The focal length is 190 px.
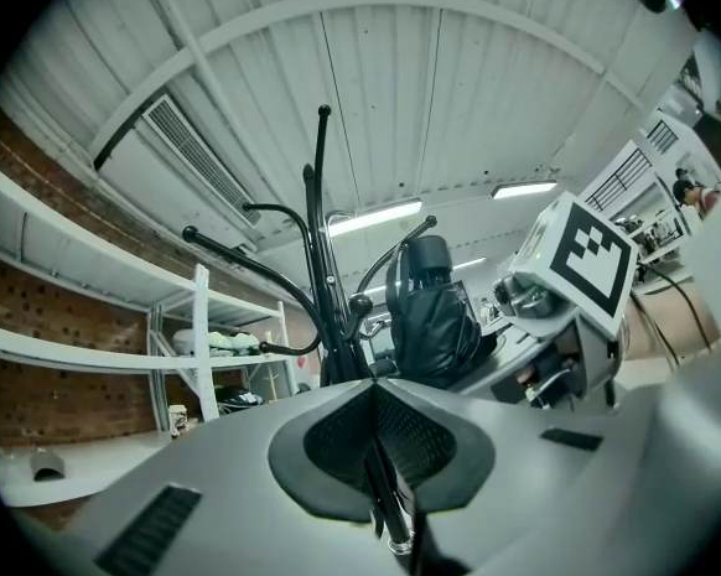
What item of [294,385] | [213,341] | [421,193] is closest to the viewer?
[213,341]

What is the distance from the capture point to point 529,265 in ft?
0.32

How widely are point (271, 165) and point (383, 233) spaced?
1.82 meters

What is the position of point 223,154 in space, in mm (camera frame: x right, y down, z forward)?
(-1080, -1038, 1100)

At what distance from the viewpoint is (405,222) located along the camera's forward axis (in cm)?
261.6

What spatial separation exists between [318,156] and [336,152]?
1.46 metres

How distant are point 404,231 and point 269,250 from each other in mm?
1974

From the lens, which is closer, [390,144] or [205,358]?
[205,358]

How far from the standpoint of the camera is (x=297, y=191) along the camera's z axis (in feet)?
5.55

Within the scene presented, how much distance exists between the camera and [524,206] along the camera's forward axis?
263.4cm

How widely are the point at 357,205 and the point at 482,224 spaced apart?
2588mm

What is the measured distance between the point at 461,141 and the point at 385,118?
84.1cm

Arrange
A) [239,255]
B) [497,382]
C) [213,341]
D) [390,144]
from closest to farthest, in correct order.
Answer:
[497,382], [239,255], [213,341], [390,144]

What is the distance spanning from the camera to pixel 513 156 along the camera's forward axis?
158.3cm

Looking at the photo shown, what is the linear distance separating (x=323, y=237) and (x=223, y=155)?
1.61 metres

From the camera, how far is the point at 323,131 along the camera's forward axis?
0.848ft

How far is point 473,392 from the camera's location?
90 mm

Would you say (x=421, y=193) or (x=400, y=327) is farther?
(x=421, y=193)

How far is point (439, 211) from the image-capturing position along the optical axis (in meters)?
2.50

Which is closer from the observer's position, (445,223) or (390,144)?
(390,144)

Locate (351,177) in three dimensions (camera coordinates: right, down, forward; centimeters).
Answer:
(-10.0, -108.7, 169.0)

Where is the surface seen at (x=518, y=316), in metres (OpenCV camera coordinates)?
(0.121, 0.022, 0.116)

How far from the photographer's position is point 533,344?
0.08 meters
